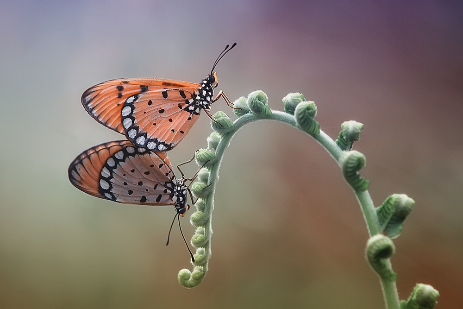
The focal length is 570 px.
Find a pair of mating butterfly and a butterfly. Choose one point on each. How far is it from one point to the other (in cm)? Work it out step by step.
Pair of mating butterfly: at (146, 137), depth ≈ 13.5 cm
Butterfly: at (153, 107), depth ≈ 13.9 cm
Gap across the image ≈ 0.8 cm
Depth gap = 13.9 - 13.5 = 0.4 cm
Total distance = √(gap across the image² + depth gap²) = √(0.8² + 0.4²) = 0.9 cm
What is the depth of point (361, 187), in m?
0.107
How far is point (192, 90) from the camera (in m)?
0.142
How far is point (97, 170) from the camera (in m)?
0.133
